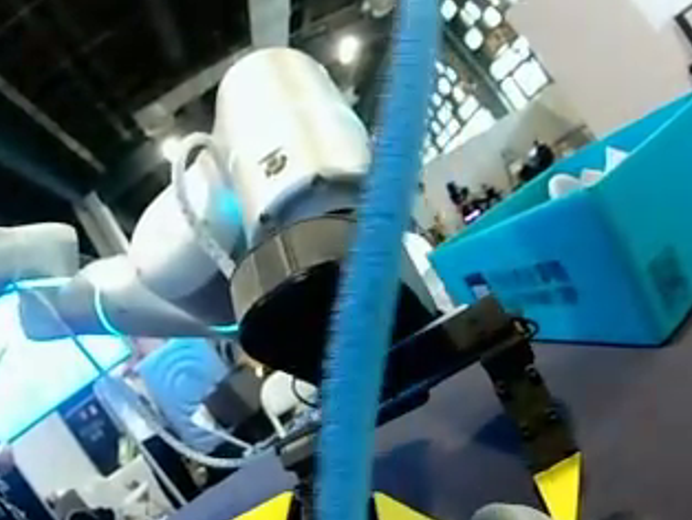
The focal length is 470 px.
Input: I'm checking: the insole seen at column 373, row 223 further than 0.049m from the camera? True or false?
Output: true
Input: How do the surface at column 139, row 56 and the surface at column 161, row 106 compare, which is closer to the camera?
Output: surface at column 139, row 56
Input: Okay, the surface at column 76, row 430 versus the surface at column 629, row 239: which one's closer to the camera?
Output: surface at column 629, row 239
Input: From the camera, how far is the surface at column 42, row 247? (Unit: m) A rough figure will do. Digits only.
Output: 0.5
Input: Tell me the distance between the surface at column 139, row 56 and the insole seen at column 373, row 223. (Unit: m) A rough figure will do. Digits only.
Output: 6.4
Input: What's the camera's distance to the surface at column 188, row 126? (Unit: m) A rough figure will do. Digits only.
Output: 6.5
Input: So how far is the surface at column 76, row 430 from the surface at column 188, row 126? (Unit: m) A rough figure will do. Digits only.
Output: 4.5
